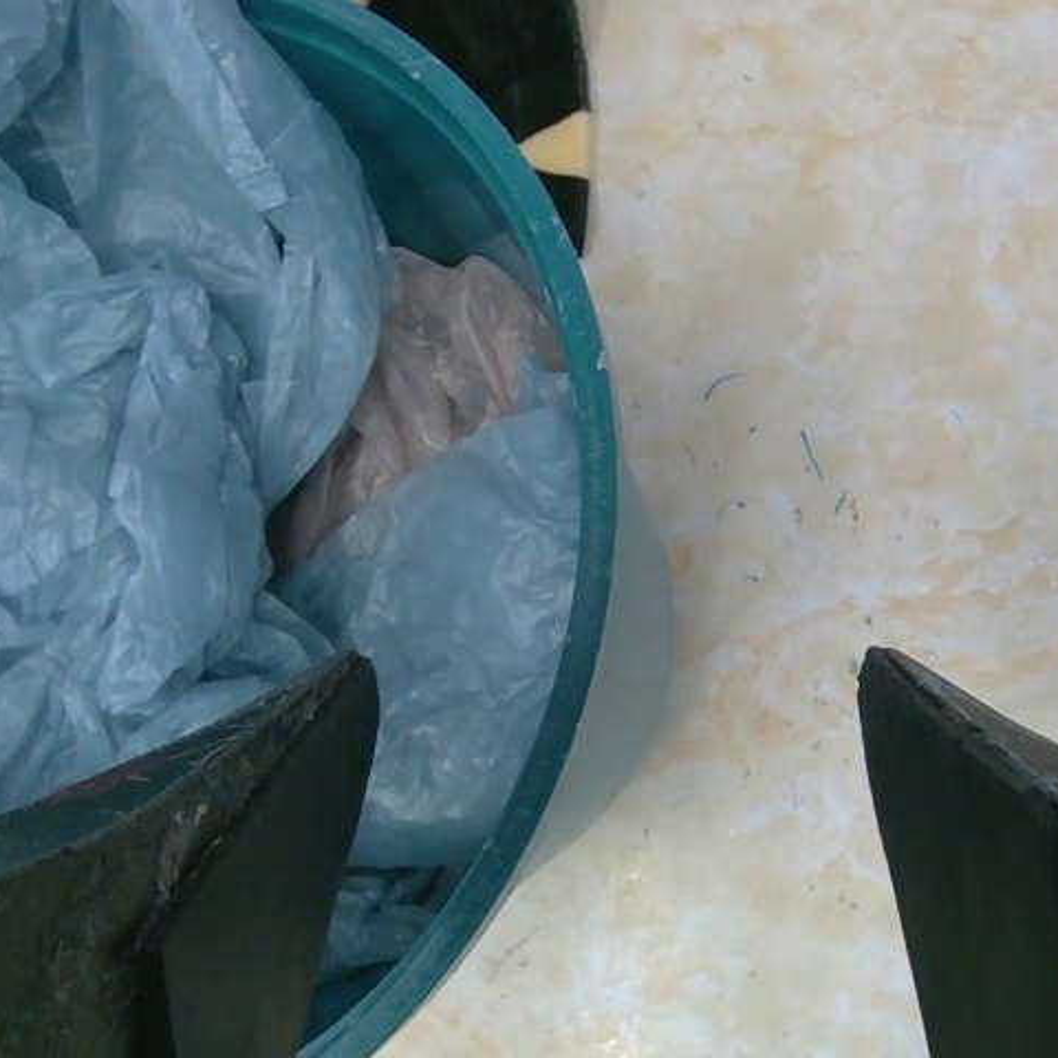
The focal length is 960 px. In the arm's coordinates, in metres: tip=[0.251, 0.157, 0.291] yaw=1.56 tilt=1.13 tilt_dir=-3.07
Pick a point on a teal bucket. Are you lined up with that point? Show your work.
Teal bucket: at (463, 170)
Going straight down, the gripper lands at: (741, 744)
Offset right in the picture ≈ -0.035 m
Offset up in the picture ≈ 0.102 m
Picture right, in the arm's axes = (cos(yaw), sin(yaw)) = (cos(1.56), sin(1.56)) = (0.011, 1.000)
Picture up, in the arm's axes = (-sin(yaw), cos(yaw)) = (-1.000, 0.011)
Move = offset right · picture right + offset up · picture up = -0.035 · (0.011, 1.000) + 0.102 · (-1.000, 0.011) = (-0.102, -0.034) m
Goal = tip + move = (0.251, 0.157) + (-0.102, -0.034) = (0.149, 0.123) m
Distance to move = √((-0.102)² + (-0.034)²) = 0.108 m
Lined up (within 0.02 m)? 0.108 ≥ 0.02, so no
